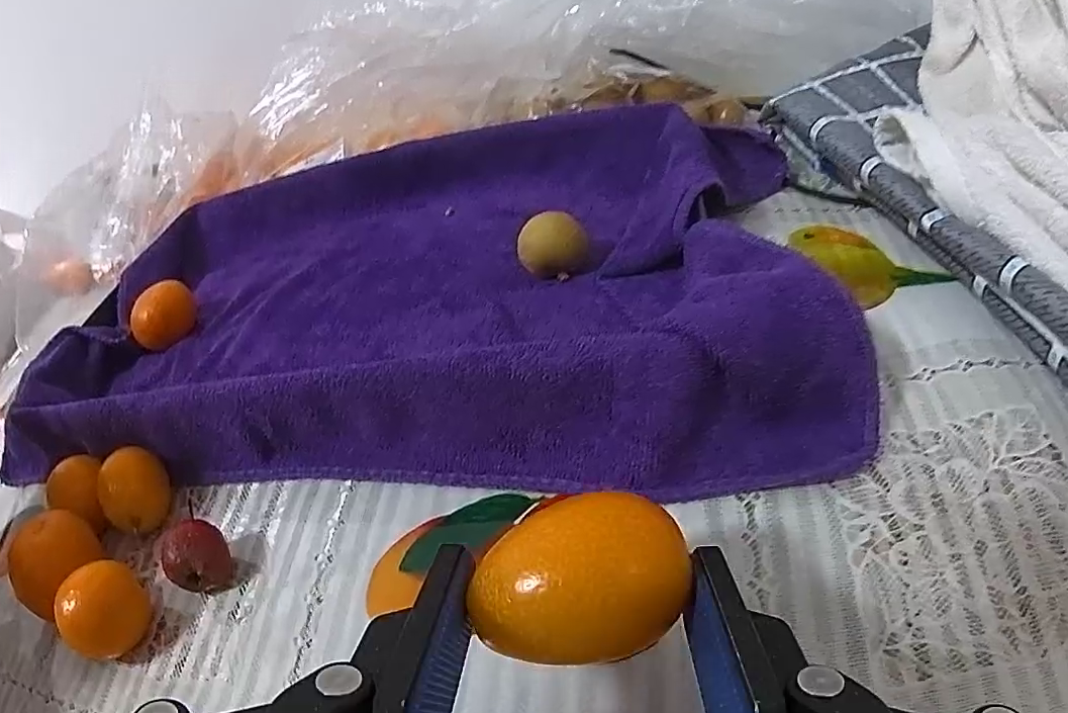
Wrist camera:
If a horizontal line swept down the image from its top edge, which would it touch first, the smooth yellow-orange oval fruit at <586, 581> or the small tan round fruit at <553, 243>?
the small tan round fruit
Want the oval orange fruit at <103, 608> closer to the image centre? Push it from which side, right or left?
left
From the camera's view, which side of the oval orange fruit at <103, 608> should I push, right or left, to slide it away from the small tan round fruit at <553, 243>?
right
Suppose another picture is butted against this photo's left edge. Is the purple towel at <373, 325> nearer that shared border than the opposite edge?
yes
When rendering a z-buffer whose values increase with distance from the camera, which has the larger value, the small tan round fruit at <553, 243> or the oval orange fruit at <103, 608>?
the small tan round fruit
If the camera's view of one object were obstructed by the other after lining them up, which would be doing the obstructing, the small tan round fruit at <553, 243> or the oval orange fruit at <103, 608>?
the oval orange fruit
